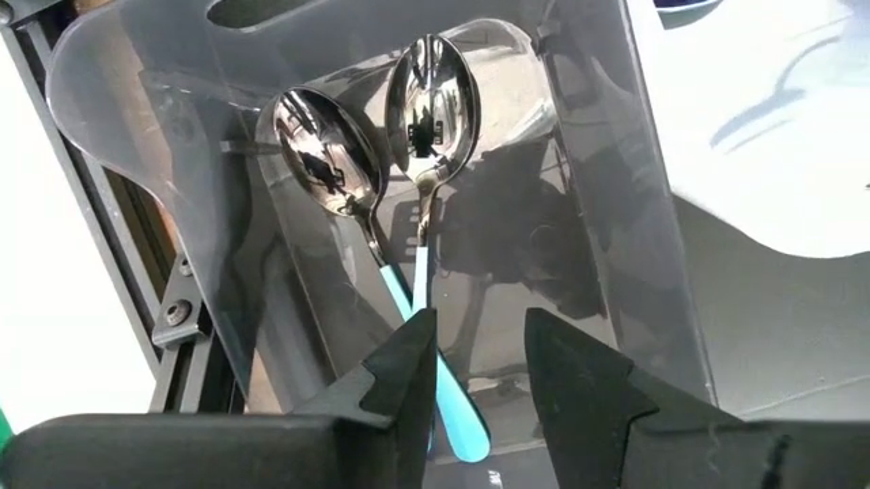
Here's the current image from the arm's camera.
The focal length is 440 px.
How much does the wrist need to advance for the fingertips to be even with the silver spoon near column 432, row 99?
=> 2.7 inches
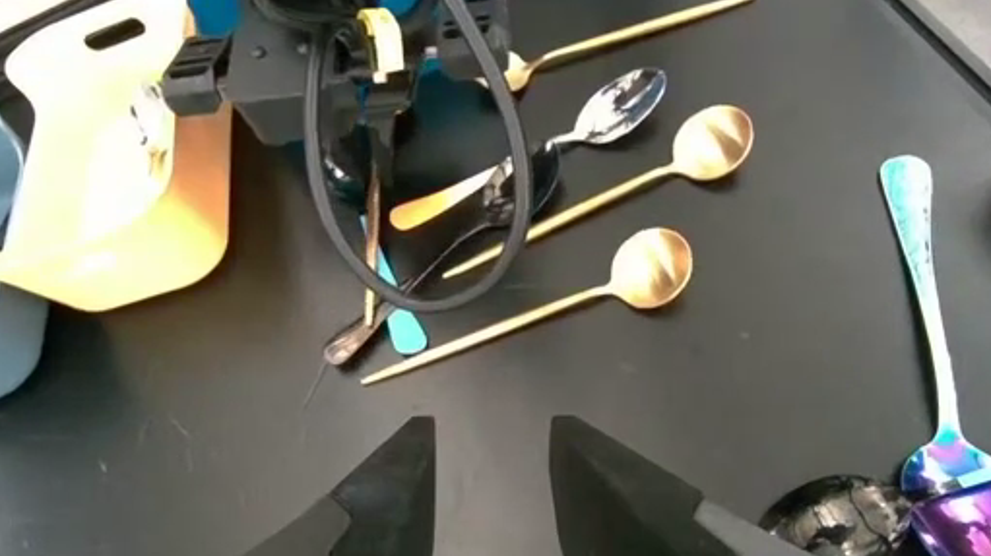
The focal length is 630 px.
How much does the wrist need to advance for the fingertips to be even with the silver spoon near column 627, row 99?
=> 10.6 inches
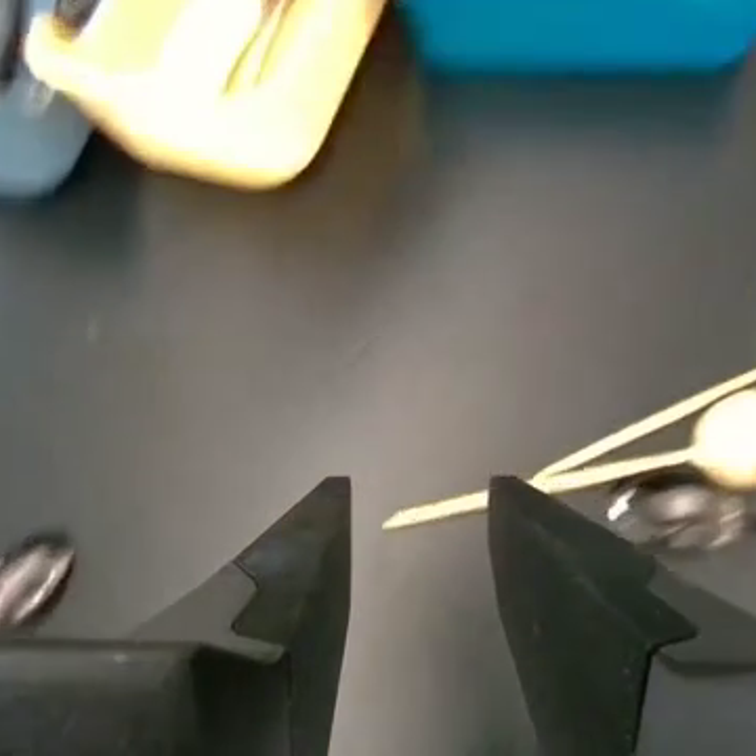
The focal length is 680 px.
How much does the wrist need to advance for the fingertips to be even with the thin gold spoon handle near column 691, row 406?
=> 7.1 inches
